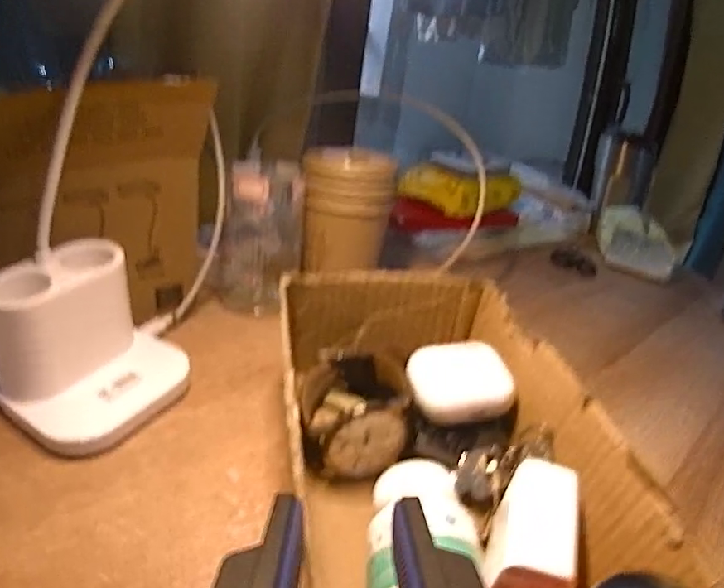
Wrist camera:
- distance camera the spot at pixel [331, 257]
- 38.8 cm
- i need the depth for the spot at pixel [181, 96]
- 27.3 cm
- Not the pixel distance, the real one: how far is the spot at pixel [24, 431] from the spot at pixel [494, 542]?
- 24.2 cm
